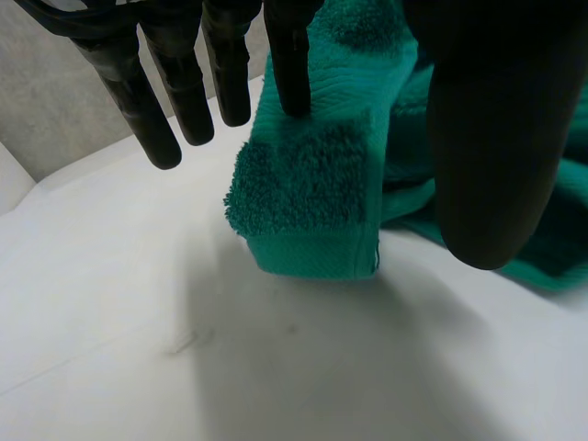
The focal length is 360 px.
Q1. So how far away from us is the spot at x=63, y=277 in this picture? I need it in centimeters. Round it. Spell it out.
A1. twenty-seven centimetres

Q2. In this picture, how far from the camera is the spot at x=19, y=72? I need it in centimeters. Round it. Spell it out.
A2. fifty-six centimetres

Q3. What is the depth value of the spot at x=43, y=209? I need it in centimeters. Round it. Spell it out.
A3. forty-four centimetres

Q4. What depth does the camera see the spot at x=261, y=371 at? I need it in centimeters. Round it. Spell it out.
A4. sixteen centimetres

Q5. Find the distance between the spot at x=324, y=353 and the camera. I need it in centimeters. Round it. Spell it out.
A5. sixteen centimetres

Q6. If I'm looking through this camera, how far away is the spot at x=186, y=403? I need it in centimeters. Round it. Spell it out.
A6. fifteen centimetres

